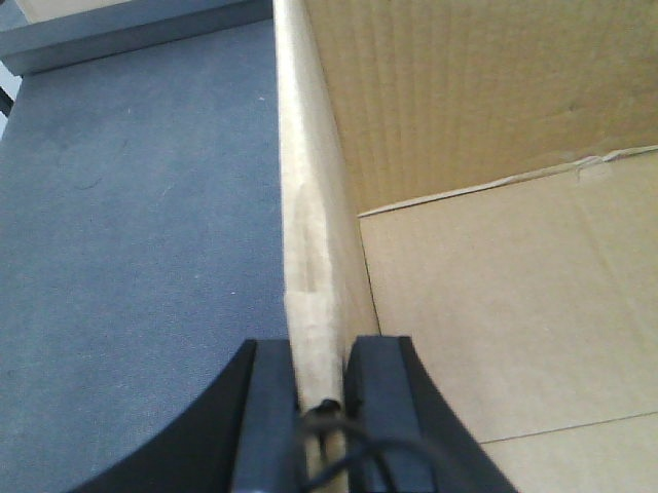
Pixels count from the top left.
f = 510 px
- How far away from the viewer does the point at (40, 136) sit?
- Approx. 77.3 centimeters
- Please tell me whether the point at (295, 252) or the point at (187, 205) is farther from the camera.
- The point at (187, 205)
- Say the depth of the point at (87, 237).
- Approx. 61.6 centimeters
